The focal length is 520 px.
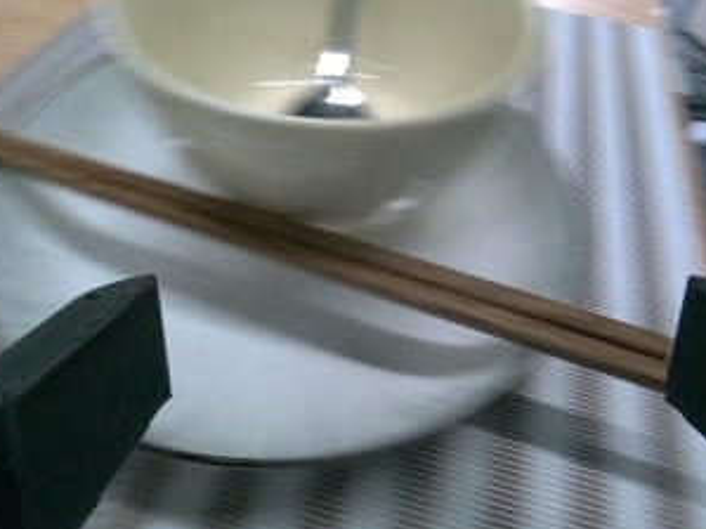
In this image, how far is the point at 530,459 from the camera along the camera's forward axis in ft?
0.462

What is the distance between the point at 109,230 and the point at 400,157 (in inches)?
4.11

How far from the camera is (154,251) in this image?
16.7 centimetres

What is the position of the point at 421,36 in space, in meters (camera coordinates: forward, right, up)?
(0.180, 0.024, 0.081)

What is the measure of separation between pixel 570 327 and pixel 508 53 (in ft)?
0.265

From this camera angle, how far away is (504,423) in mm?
147

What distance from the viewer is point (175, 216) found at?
142 millimetres

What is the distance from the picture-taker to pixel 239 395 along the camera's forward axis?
138 millimetres

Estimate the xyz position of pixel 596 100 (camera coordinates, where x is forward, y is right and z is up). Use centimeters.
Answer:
(25.0, 12.1, 8.2)

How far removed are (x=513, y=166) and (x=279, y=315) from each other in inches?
3.85

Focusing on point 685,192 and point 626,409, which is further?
point 685,192

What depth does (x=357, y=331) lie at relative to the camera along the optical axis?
154mm

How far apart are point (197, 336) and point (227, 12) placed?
0.113 m

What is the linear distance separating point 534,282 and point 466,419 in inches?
1.78

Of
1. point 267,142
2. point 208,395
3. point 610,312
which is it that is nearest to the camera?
point 267,142

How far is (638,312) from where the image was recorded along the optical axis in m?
0.173

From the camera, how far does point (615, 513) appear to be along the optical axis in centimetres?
13.3

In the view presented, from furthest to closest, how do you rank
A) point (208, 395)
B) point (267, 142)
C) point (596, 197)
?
point (596, 197) → point (208, 395) → point (267, 142)

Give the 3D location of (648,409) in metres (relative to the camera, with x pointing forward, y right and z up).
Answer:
(0.151, 0.089, -0.044)

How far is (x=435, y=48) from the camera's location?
0.179 meters

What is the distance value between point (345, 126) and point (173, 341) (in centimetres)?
8.2

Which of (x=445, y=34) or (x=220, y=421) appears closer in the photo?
(x=220, y=421)

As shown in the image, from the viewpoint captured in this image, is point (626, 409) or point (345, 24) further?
point (345, 24)
